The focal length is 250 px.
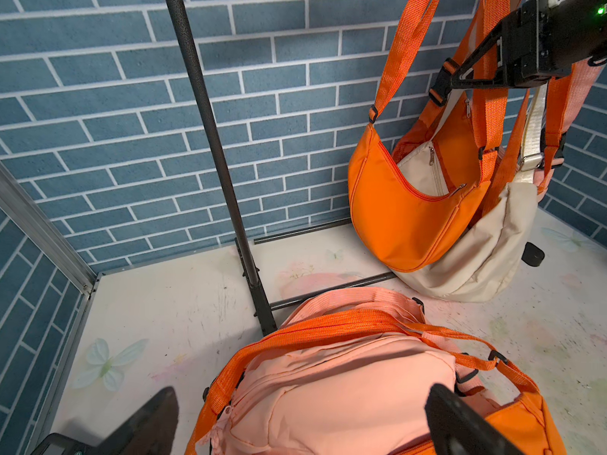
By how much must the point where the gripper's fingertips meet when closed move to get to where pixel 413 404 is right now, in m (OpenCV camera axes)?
(0.108, 0.106, 0.149)

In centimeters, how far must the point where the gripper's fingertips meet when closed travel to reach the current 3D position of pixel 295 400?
19.0

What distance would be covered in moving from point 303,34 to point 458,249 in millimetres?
428

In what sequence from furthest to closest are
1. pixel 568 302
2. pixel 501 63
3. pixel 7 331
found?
pixel 568 302 → pixel 7 331 → pixel 501 63

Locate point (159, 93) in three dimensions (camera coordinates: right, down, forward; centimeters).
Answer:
(-23.5, -20.2, 42.7)

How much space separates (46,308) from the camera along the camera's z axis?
1.587 ft

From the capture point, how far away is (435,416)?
0.085m

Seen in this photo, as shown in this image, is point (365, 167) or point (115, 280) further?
point (115, 280)

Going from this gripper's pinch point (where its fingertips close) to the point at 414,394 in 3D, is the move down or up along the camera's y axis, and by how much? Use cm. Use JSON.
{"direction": "down", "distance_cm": 10.0}

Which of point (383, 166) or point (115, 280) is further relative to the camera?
point (115, 280)

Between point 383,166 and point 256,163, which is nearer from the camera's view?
point 383,166

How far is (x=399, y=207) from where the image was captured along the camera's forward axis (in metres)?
0.483

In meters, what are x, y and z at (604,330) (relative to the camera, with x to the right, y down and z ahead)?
(0.539, 0.172, 0.449)

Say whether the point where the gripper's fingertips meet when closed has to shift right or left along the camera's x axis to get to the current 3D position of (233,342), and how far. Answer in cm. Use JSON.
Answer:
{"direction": "left", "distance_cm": 12.4}

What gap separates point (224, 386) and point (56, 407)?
0.304m

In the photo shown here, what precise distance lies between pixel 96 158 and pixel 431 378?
0.591 m

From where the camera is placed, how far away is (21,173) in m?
0.426

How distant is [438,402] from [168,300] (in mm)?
544

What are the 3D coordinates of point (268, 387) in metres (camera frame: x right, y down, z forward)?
(-0.038, 0.164, 0.269)

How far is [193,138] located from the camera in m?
0.480

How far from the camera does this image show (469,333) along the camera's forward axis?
17.48 inches

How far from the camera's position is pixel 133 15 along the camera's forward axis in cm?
37.4

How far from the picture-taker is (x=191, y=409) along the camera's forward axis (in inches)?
14.30

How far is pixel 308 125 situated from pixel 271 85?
10.6cm

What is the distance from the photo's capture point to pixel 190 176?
51.9 centimetres

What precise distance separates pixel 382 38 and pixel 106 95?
0.486 m

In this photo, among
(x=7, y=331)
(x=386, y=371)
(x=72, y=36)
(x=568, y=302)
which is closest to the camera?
(x=386, y=371)
